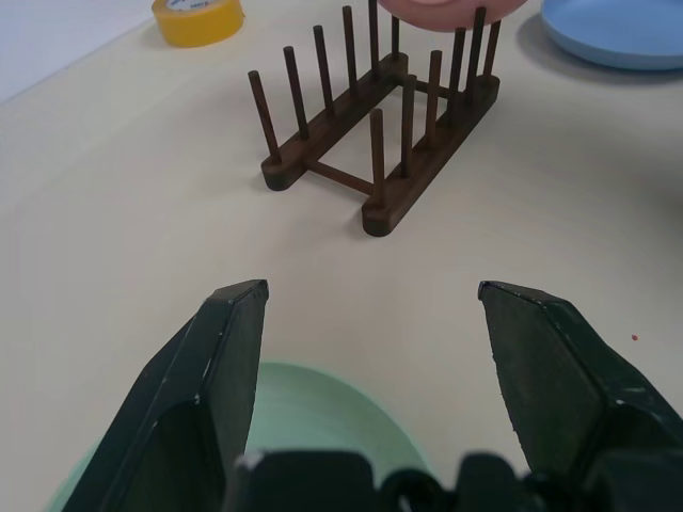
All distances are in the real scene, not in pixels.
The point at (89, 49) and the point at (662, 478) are 683 mm apart.
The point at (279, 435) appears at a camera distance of 212 mm.
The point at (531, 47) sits 418 mm from the camera.
